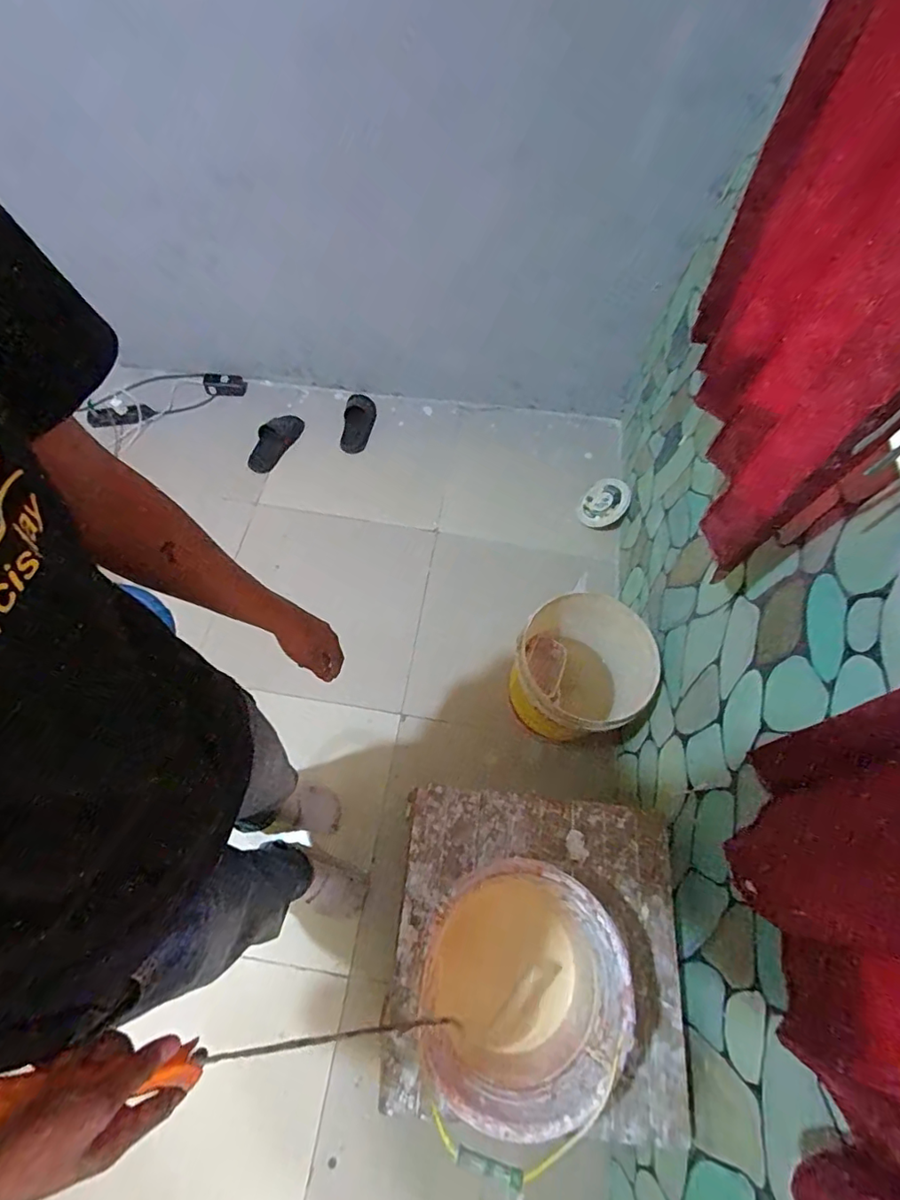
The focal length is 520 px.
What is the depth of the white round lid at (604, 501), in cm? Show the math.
Edge pixels: (579, 504), (630, 504)
Physical size: about 16.9 cm
Apparent size = 630 - 579 = 51 px
Depth = focal length * physical size / apparent size = 520 * 16.9 / 51 = 172.3 cm
